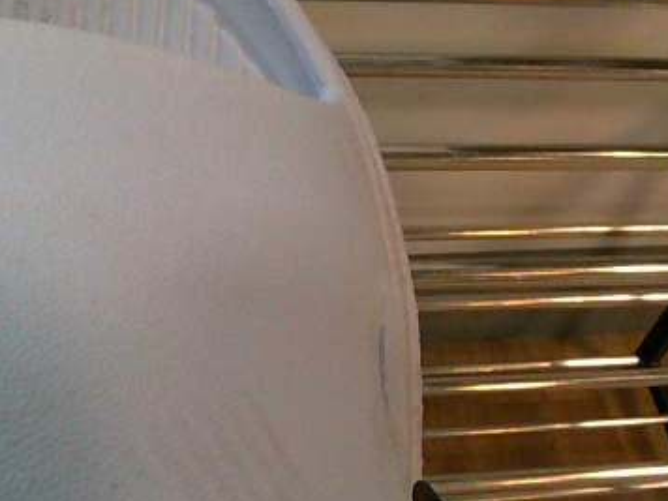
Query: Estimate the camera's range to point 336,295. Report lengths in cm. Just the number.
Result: 7.8
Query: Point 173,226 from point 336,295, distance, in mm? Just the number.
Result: 19
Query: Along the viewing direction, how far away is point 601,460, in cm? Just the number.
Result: 64.8
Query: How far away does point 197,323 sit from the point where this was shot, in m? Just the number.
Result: 0.065
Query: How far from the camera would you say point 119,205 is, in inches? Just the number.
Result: 2.7
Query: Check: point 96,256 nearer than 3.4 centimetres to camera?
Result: no
